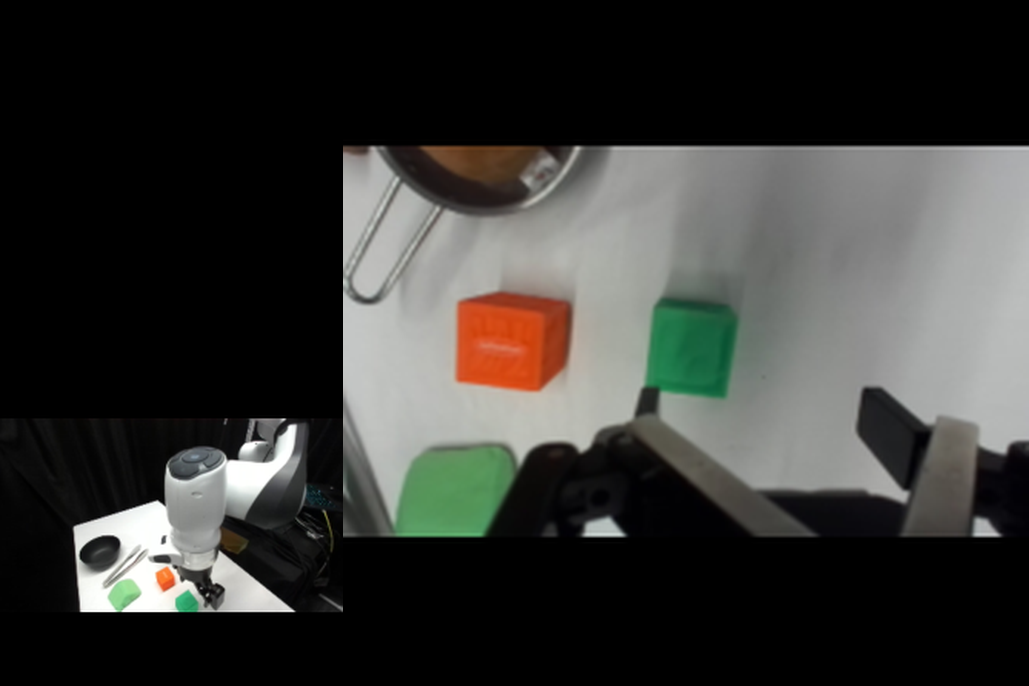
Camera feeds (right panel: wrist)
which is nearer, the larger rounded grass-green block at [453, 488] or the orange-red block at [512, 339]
the orange-red block
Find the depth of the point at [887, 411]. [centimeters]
approximately 12.9 cm
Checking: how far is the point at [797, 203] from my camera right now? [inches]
approximately 10.4 in
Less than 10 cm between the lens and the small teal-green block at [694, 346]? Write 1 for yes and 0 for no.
0
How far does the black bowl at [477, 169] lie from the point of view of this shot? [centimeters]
approximately 23.3 cm
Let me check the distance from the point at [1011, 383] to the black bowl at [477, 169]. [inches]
approximately 16.1 in
